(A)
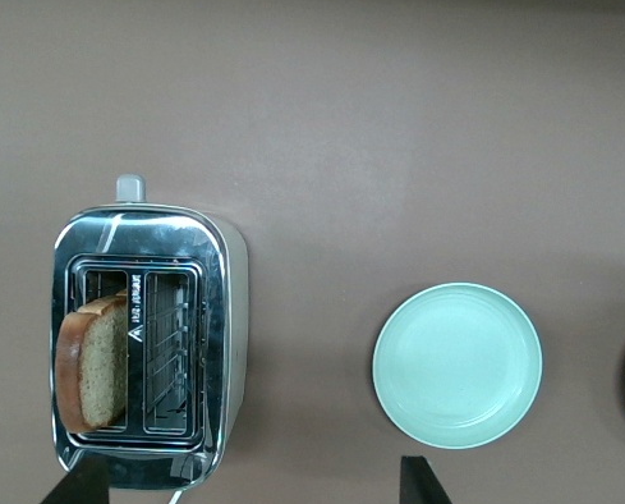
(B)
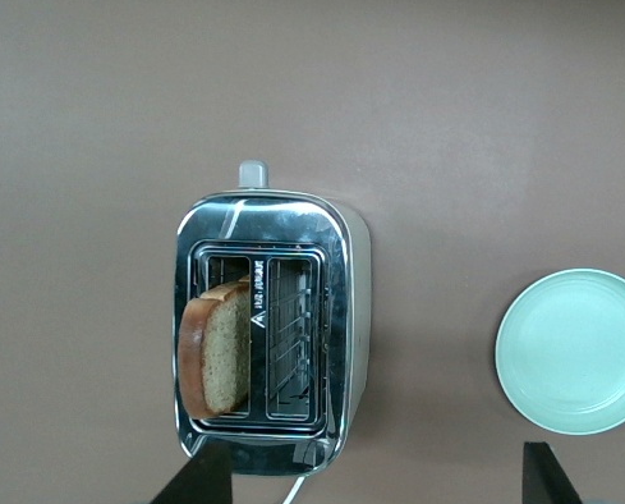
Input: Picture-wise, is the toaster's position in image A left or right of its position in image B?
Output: Left
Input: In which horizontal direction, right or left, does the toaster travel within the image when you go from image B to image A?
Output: Left
